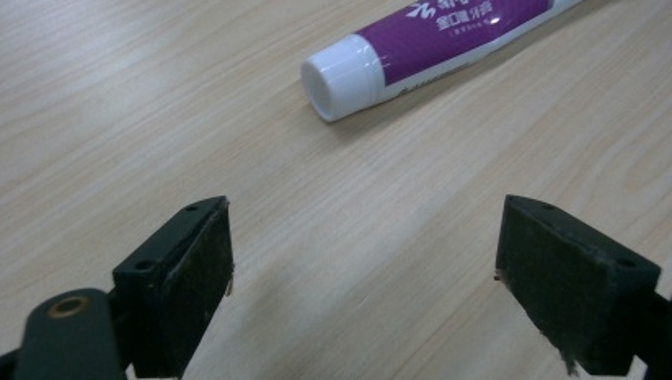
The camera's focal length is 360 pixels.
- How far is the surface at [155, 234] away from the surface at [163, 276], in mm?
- 14 mm
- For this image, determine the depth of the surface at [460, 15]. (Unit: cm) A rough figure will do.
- 15 cm
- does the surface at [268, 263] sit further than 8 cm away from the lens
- Yes
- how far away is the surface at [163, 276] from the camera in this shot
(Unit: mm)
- 64 mm
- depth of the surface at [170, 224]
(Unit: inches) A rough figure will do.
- 3 in
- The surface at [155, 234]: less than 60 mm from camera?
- No
